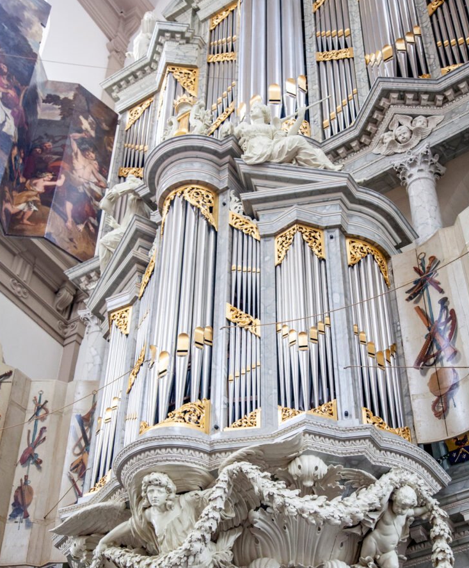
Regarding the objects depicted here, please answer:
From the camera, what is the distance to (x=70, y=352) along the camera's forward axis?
16.2m

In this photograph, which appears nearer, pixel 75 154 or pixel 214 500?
pixel 214 500

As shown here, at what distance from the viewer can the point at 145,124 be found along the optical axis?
1685 centimetres

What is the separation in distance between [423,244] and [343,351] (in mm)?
1974

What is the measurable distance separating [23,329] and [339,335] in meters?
8.34

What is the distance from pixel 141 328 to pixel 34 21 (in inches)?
364

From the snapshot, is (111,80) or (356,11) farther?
(111,80)

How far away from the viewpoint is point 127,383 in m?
9.90

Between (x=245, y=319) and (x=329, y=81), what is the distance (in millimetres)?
6232

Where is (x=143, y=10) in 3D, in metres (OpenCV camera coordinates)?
(-2.25, -6.76, 21.83)

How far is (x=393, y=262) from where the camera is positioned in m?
10.0

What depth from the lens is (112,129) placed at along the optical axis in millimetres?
17660

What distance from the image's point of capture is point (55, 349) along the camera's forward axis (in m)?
16.2

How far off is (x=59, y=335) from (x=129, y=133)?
13.5 feet

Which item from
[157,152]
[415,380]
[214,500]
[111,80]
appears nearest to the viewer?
[214,500]

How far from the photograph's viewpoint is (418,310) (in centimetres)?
947

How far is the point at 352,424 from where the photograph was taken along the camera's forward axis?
801 centimetres

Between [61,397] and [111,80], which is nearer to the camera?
[61,397]

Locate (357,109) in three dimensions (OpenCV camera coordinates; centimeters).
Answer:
(188, -266, 1342)

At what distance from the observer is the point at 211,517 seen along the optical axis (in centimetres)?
749

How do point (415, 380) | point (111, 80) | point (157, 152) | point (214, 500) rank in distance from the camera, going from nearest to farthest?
1. point (214, 500)
2. point (415, 380)
3. point (157, 152)
4. point (111, 80)

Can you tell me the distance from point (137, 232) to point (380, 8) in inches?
226

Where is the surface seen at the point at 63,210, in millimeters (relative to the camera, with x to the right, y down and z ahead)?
(-3064, -1308, 15843)
